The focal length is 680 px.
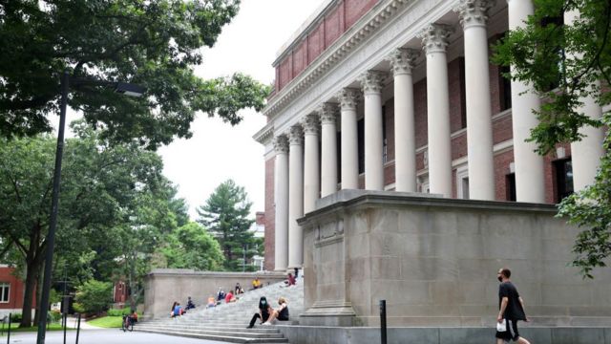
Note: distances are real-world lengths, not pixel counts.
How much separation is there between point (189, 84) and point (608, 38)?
15017 millimetres

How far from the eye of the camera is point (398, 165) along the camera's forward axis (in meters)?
31.6

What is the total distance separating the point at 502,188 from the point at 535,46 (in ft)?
67.2

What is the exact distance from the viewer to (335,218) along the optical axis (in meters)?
16.9

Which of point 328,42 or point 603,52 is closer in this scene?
point 603,52

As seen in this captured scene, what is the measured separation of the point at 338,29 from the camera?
40.8 m

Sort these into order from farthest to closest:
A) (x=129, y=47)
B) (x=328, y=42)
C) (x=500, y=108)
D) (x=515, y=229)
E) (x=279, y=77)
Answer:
(x=279, y=77) > (x=328, y=42) > (x=500, y=108) > (x=129, y=47) > (x=515, y=229)

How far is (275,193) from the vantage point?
51438 mm

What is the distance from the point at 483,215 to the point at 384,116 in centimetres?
2579

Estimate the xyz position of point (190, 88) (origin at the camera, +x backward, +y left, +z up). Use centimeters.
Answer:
(-2255, 381, 277)

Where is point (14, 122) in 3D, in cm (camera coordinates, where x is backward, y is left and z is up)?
(-2011, 859, 145)

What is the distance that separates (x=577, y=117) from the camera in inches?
417

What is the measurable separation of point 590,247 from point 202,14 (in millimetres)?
12814

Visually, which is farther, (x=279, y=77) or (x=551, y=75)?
(x=279, y=77)

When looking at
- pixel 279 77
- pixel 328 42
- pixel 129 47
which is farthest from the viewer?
pixel 279 77

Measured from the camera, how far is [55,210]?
1606 cm

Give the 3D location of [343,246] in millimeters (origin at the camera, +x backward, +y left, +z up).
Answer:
(-16438, -911, -1788)

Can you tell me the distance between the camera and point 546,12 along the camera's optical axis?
10.2 metres

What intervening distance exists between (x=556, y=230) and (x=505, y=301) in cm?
516

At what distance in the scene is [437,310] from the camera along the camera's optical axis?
1570 cm

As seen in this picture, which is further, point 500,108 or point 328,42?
point 328,42

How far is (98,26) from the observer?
1823 centimetres

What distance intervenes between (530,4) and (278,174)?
90.6 ft
